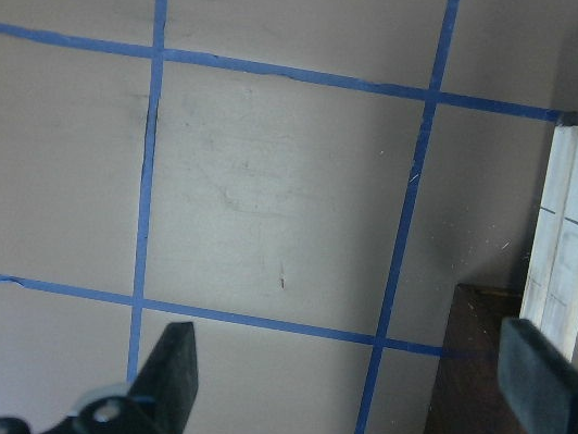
Quick check: how far is the surface at (402, 226) from the surface at (164, 324)? A rough figure will do. -> The vector from the surface at (402, 226) to the surface at (164, 324) has a length of 25 cm.
Quick check: how far is the surface at (388, 218) from the surface at (14, 132)? A rough figure will do. -> The vector from the surface at (388, 218) to the surface at (14, 132) has a length of 35 cm.
Quick check: how far is the surface at (165, 308) from the surface at (423, 288)? A rough figure will do. -> The vector from the surface at (165, 308) to the surface at (423, 288) has a length of 25 cm.
How far away from the viewer does the surface at (388, 218) sit? A rough figure will do. -> The surface at (388, 218) is at a depth of 46 cm.
What distance is the surface at (164, 324) from the camera at? A rough figure will do. -> The distance from the camera to the surface at (164, 324) comes out to 51 cm.
